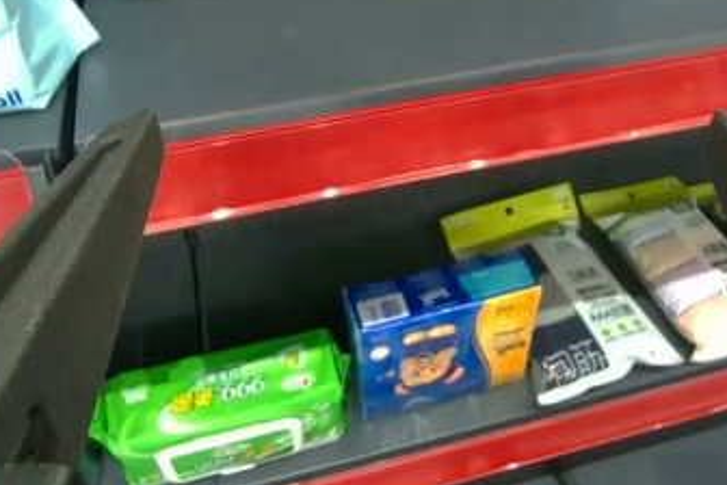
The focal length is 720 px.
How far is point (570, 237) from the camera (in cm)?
77.0
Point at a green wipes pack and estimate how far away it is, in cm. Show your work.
Pixel: (204, 414)
Opposite edges: (97, 440), (342, 385)
Size in the image = √((342 - 97)² + (440 - 385)²) = 251 px
Actual size ≈ 19.4 cm
Distance from the camera = focal length · actual size / size in the image = 720 · 19.4 / 251 = 55.6 cm
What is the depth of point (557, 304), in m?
0.699
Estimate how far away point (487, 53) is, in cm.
36.1
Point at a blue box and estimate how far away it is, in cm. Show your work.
Pixel: (440, 321)
Opposite edges: (355, 355), (537, 310)
Size in the image = √((537 - 355)² + (355 - 310)²) = 187 px
Actual size ≈ 15.9 cm
Distance from the camera = focal length · actual size / size in the image = 720 · 15.9 / 187 = 61.2 cm
